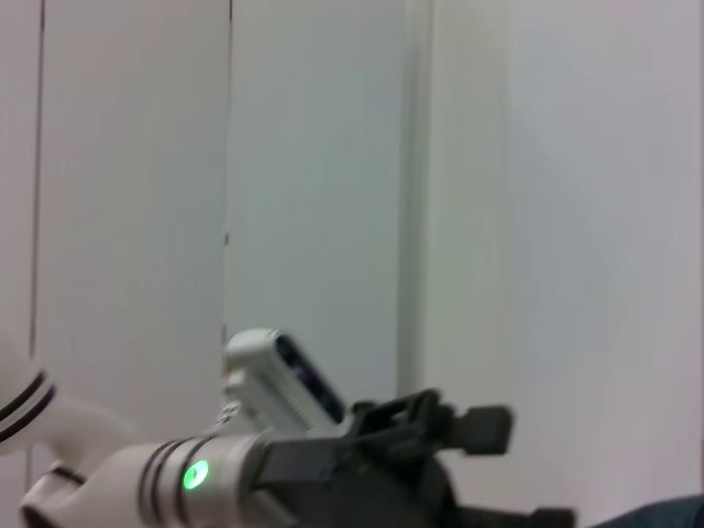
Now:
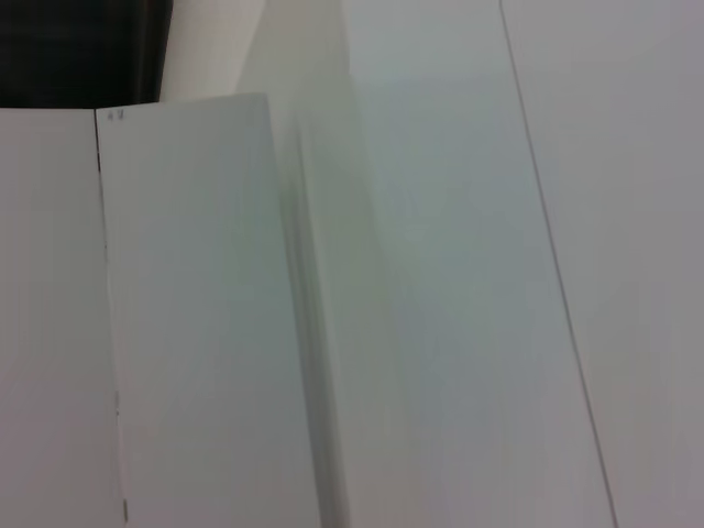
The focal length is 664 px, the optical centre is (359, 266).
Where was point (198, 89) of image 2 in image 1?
out of view
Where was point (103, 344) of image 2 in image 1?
[216, 178]
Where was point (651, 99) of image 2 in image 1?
out of view
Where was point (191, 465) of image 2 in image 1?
[283, 301]
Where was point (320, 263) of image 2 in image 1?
[429, 131]
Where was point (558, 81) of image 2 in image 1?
out of view
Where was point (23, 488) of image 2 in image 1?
[135, 294]
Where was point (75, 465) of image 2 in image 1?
[181, 282]
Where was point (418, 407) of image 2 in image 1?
[511, 276]
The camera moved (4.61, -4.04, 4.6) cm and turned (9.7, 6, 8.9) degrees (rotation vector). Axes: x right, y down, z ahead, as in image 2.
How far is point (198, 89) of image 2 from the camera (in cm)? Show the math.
Match in image 1: out of view, so can't triangulate
Depth by eye ≈ 236.4 cm
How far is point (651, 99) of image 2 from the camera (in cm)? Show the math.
Match in image 1: out of view, so can't triangulate
Depth by eye ≈ 45.8 cm
